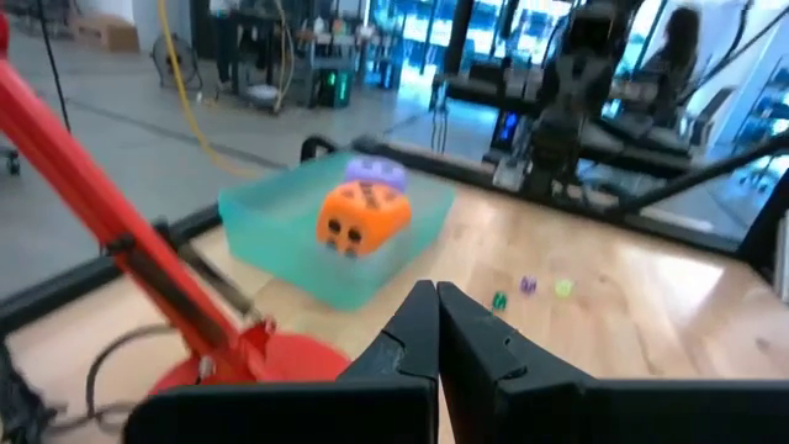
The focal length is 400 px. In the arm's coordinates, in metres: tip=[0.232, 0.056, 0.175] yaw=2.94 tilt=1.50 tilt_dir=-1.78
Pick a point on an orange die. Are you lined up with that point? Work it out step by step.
Orange die: at (365, 211)
Where the gripper would land if lowered vertically: below the image
Gap right in the image ≈ -0.028 m
Gap up in the image ≈ 0.275 m
Image right, in the arm's axes = (cos(yaw), sin(yaw)) = (cos(2.94), sin(2.94)) = (-0.980, 0.200)
Image up, in the arm's axes = (-sin(yaw), cos(yaw)) = (-0.200, -0.980)
Move = gap right * image right + gap up * image up = -0.028 * (-0.980, 0.200) + 0.275 * (-0.200, -0.980) = (-0.028, -0.275) m
New position = tip + move = (0.232, 0.056) + (-0.028, -0.275) = (0.204, -0.219) m
Distance to move = sqrt((-0.028)^2 + (-0.275)^2) = 0.276 m
Lined up (within 0.02 m)? 0.276 >= 0.02, so no
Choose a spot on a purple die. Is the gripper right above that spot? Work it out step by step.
Purple die: at (367, 168)
Where the gripper would land if lowered vertically: below the image
Gap right in the image ≈ -0.035 m
Gap up in the image ≈ 0.397 m
Image right, in the arm's axes = (cos(yaw), sin(yaw)) = (cos(2.94), sin(2.94)) = (-0.980, 0.200)
Image up, in the arm's axes = (-sin(yaw), cos(yaw)) = (-0.200, -0.980)
Move = gap right * image right + gap up * image up = -0.035 * (-0.980, 0.200) + 0.397 * (-0.200, -0.980) = (-0.045, -0.396) m
New position = tip + move = (0.232, 0.056) + (-0.045, -0.396) = (0.187, -0.340) m
Distance to move = sqrt((-0.045)^2 + (-0.396)^2) = 0.399 m
Lined up (within 0.02 m)? 0.399 >= 0.02, so no
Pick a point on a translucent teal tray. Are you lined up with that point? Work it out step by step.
Translucent teal tray: at (338, 273)
Where the gripper would land if lowered vertically: below the image
Gap right in the image ≈ -0.042 m
Gap up in the image ≈ 0.219 m
Image right, in the arm's axes = (cos(yaw), sin(yaw)) = (cos(2.94), sin(2.94)) = (-0.980, 0.200)
Image up, in the arm's axes = (-sin(yaw), cos(yaw)) = (-0.200, -0.980)
Move = gap right * image right + gap up * image up = -0.042 * (-0.980, 0.200) + 0.219 * (-0.200, -0.980) = (-0.003, -0.223) m
New position = tip + move = (0.232, 0.056) + (-0.003, -0.223) = (0.229, -0.167) m
Distance to move = sqrt((-0.003)^2 + (-0.223)^2) = 0.223 m
Lined up (within 0.02 m)? 0.223 >= 0.02, so no
